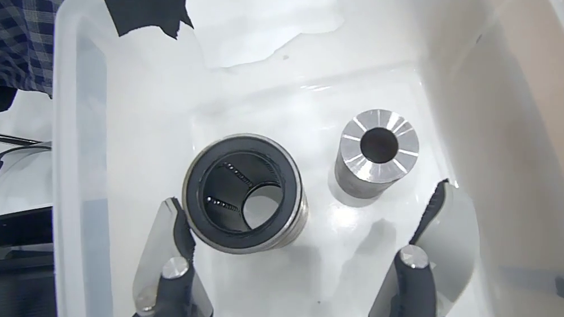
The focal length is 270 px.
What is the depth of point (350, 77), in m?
0.189
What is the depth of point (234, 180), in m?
0.136
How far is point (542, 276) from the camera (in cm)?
11.6
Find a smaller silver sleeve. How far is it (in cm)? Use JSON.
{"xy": [376, 153], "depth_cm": 13.3}
